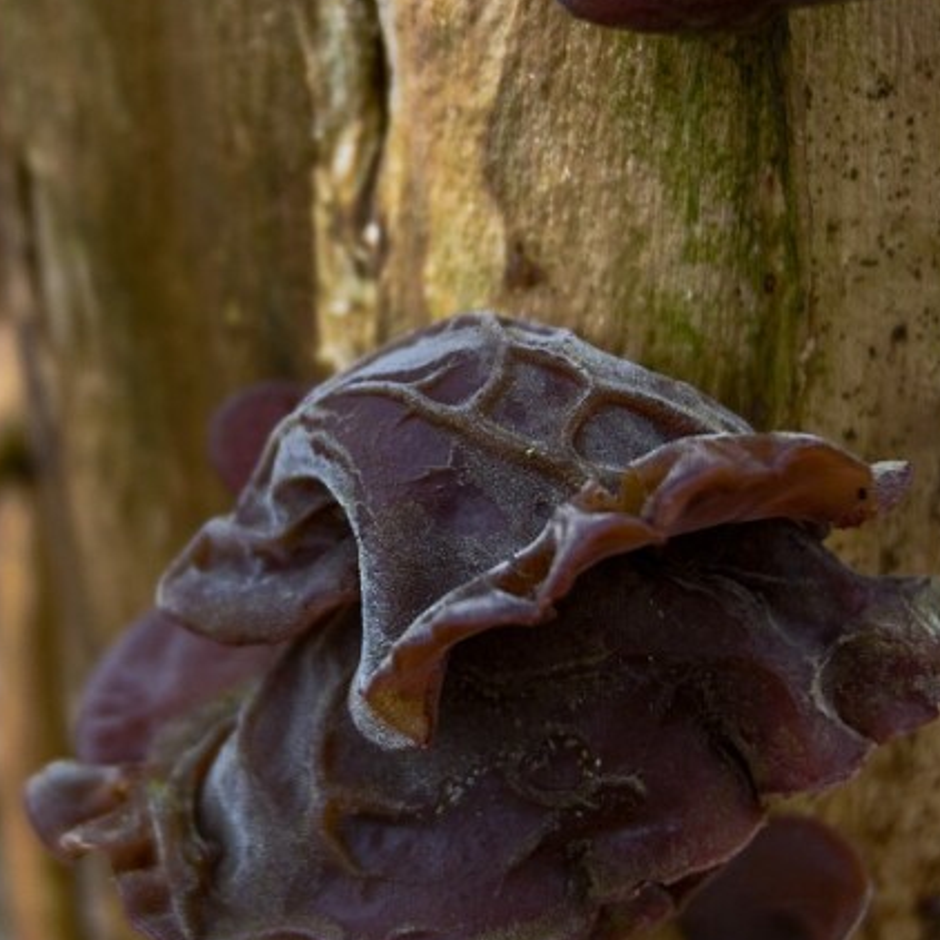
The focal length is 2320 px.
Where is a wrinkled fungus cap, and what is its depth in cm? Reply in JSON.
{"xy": [488, 691], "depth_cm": 17.7}
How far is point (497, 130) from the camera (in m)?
0.200
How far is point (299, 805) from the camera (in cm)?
18.3
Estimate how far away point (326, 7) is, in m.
0.215
